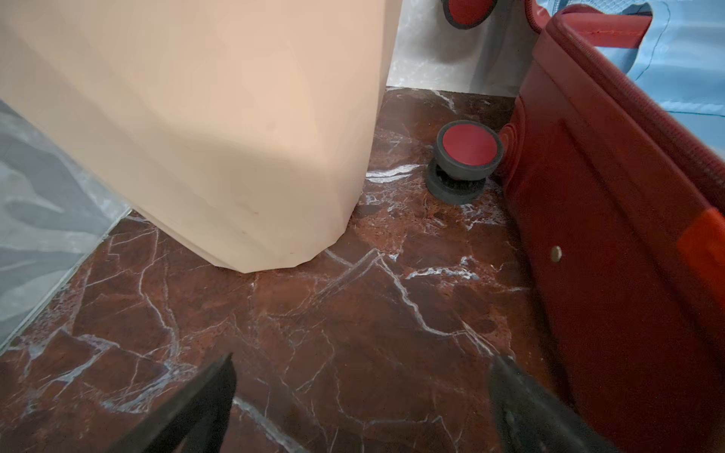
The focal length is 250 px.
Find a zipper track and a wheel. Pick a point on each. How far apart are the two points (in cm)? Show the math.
Zipper track: at (633, 95), depth: about 10.6 cm
Wheel: at (451, 191), depth: about 23.1 cm
Gap in the image plane: about 3.8 cm
Depth gap = 23.1 - 10.6 = 12.5 cm
Distance = sqrt(gap in the image plane^2 + depth gap^2) = sqrt(3.8^2 + 12.5^2) = 13.1 cm
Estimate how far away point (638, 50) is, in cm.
19.7
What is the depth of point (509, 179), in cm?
21.6
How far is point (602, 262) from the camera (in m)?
0.119
